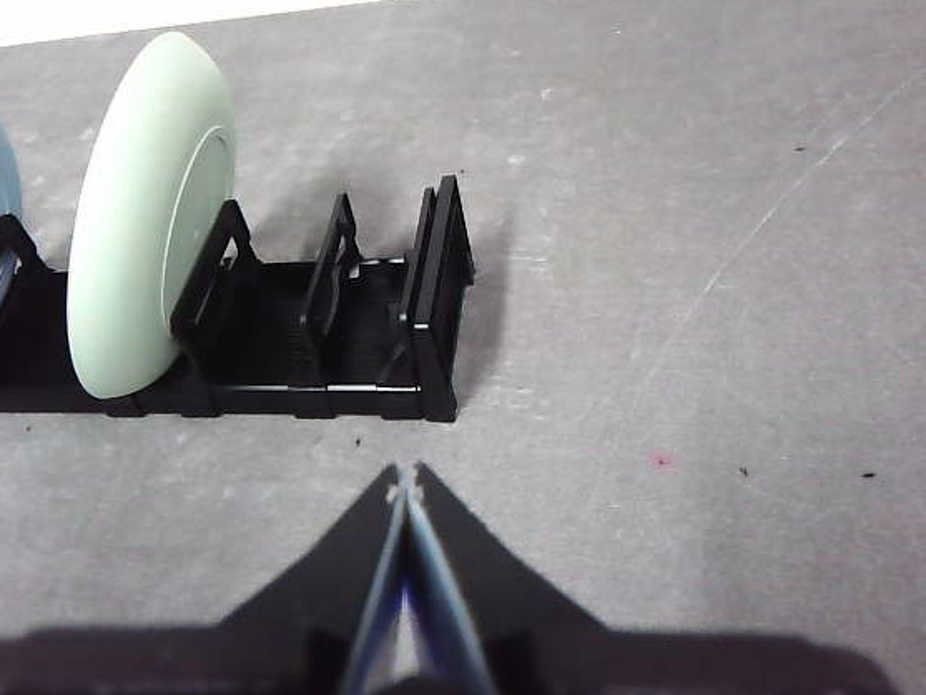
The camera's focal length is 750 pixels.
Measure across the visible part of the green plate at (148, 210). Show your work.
Physical size ≈ 17.9 cm
Edge pixels: (89, 391), (203, 50)
Apparent size = √((203 − 89)² + (391 − 50)²) = 360 px
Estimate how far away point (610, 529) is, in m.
0.355
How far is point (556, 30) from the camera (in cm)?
66.1
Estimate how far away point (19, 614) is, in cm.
38.7
